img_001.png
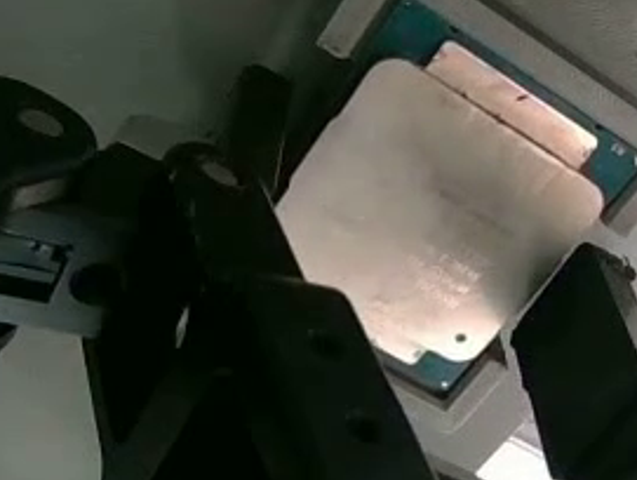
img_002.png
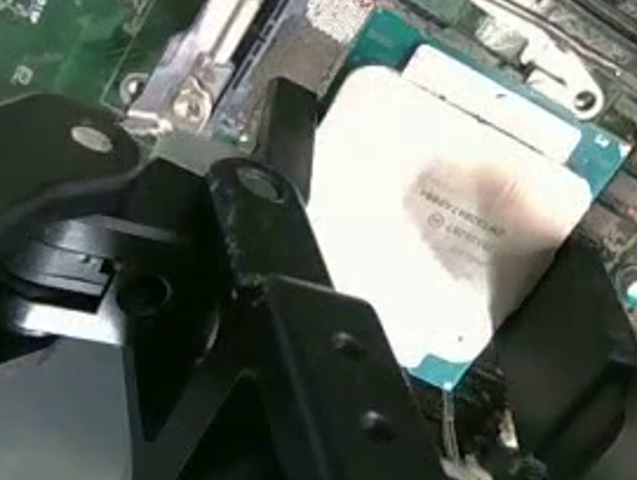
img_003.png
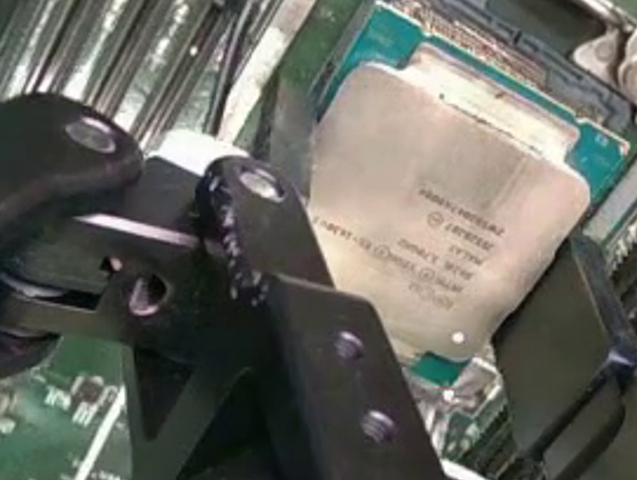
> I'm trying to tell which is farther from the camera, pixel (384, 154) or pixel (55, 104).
Pixel (384, 154)
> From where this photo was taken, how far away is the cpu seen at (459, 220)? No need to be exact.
145 mm
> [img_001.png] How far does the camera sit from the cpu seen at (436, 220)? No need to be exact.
142 mm
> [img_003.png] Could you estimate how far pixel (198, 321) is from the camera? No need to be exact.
109 mm
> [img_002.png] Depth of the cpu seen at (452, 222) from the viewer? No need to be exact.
146 mm
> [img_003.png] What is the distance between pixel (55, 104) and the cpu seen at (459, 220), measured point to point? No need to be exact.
64 mm
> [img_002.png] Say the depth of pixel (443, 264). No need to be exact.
150 mm
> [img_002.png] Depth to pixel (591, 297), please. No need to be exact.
139 mm
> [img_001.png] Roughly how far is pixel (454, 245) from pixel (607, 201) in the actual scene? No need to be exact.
25 mm
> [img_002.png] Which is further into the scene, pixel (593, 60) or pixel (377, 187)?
Pixel (593, 60)
